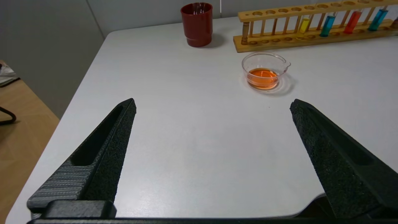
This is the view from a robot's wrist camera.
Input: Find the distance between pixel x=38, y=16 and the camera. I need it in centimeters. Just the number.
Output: 63.6
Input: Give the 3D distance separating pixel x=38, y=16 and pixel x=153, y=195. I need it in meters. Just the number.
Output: 0.708
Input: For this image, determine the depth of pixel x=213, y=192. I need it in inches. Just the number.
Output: 10.8
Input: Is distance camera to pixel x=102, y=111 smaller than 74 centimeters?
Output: yes
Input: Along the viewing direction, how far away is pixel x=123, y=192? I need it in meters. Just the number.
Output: 0.287
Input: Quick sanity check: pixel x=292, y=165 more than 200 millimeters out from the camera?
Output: yes
